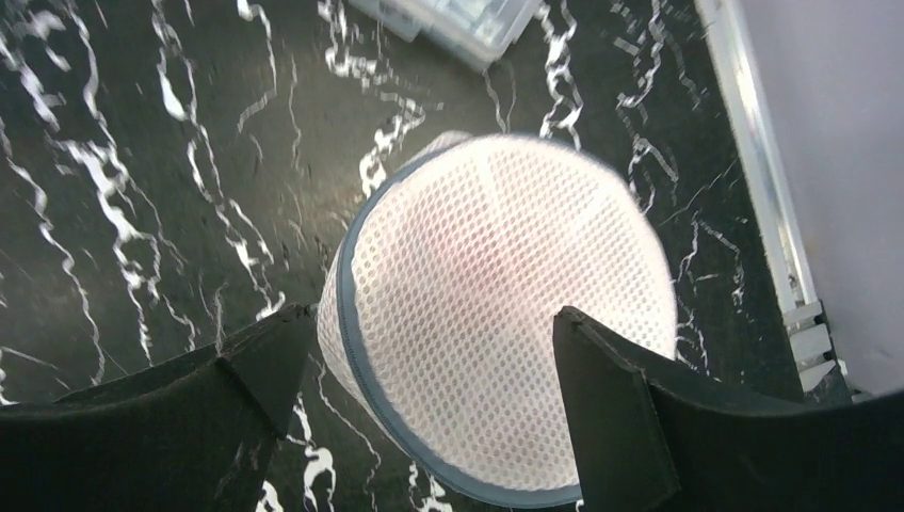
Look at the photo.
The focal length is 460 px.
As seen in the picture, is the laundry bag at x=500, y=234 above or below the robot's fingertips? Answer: In the picture, the laundry bag at x=500, y=234 is above the robot's fingertips.
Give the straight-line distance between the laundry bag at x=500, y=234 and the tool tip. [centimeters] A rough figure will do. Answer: It measures 6 centimetres.
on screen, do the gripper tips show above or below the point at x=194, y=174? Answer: The gripper tips appear below the point at x=194, y=174 in the camera image.
